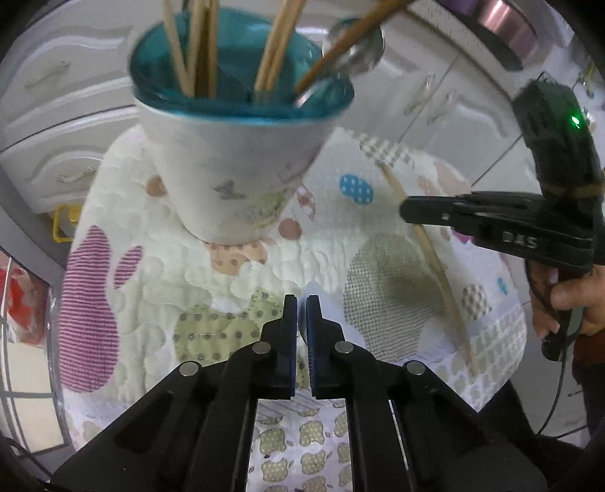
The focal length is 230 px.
What's the range from the camera to point (x=117, y=338) (cm)?
11.1 cm
What's the range from the camera to point (x=342, y=98) (cm)?
9.4 cm
What's the range from the camera to point (x=457, y=326) (cm)?
19.3 cm
